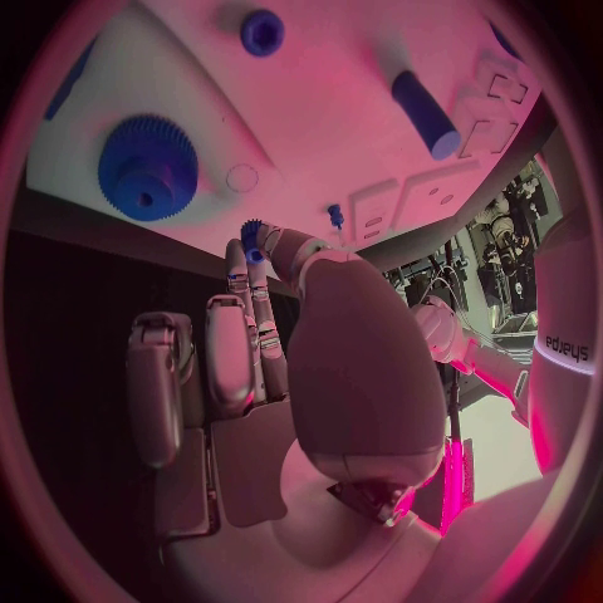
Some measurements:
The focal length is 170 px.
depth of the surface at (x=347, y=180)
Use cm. 13.5 centimetres, roughly.
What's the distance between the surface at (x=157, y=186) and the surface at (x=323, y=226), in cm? Looks like 17.9 centimetres.
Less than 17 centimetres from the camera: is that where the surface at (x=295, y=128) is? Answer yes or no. Yes
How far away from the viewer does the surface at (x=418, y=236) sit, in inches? Roughly 12.5 inches.
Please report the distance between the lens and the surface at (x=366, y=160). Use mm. The surface at (x=366, y=160) sits about 114 millimetres away.
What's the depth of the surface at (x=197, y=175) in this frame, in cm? About 8.2 centimetres.
